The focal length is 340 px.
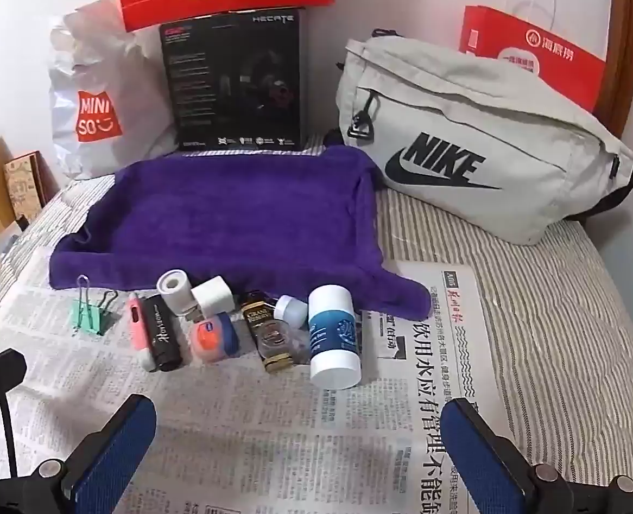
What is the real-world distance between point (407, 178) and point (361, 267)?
0.605ft

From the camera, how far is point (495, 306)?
0.298m

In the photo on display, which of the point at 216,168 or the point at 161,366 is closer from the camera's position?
the point at 161,366

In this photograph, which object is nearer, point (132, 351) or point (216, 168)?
point (132, 351)

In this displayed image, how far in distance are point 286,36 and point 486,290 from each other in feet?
1.337

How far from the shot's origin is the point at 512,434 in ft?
0.652

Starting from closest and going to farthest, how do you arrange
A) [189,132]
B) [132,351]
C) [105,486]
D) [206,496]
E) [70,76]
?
[105,486]
[206,496]
[132,351]
[70,76]
[189,132]

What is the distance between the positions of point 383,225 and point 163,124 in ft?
1.291

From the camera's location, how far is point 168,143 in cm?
51.4

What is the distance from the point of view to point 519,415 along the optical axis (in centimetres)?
21.1

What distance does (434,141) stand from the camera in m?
0.359

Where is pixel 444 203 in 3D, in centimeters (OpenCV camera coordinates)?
(15.9, -6.9, 39.2)

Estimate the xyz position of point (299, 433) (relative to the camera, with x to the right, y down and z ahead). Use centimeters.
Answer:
(-1.1, 11.8, 20.2)

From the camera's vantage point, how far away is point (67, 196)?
1.499ft

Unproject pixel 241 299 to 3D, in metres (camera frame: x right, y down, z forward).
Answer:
(-0.065, 0.037, 0.285)

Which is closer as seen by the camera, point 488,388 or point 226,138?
point 488,388

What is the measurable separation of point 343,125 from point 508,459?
43.7cm

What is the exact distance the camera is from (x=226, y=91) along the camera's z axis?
45.5cm

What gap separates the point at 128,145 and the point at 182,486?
1.605 feet

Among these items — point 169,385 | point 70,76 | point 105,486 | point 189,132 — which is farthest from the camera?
point 189,132

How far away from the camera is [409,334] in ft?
0.880

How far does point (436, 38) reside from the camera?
1.442 ft

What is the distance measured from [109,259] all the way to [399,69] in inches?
15.26
